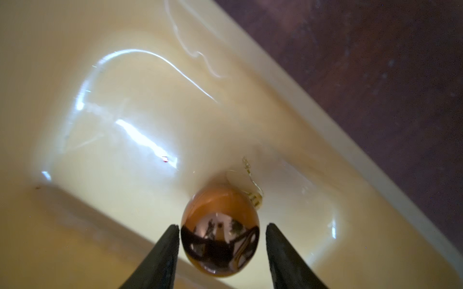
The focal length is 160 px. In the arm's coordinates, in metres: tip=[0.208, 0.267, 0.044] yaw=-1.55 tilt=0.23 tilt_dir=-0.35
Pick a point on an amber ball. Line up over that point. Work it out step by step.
Amber ball: at (220, 232)
Where the gripper would land: (224, 234)
Error right in the image: about -0.004 m
Error up in the image: about 0.010 m
Image right, in the arm's axes = (cos(yaw), sin(yaw)) = (cos(-1.55), sin(-1.55)) = (0.021, -1.000)
Image up, in the arm's axes = (-sin(yaw), cos(yaw)) = (1.000, 0.021)
Move = error right * image right + error up * image up = -0.004 * (0.021, -1.000) + 0.010 * (1.000, 0.021) = (0.010, 0.004) m
Target = tip + move = (0.208, 0.267) + (0.010, 0.004) = (0.218, 0.271) m
Distance to move = sqrt(0.010^2 + 0.004^2) = 0.011 m
Lined up before moving (within 0.02 m)? 0.011 < 0.02, so yes
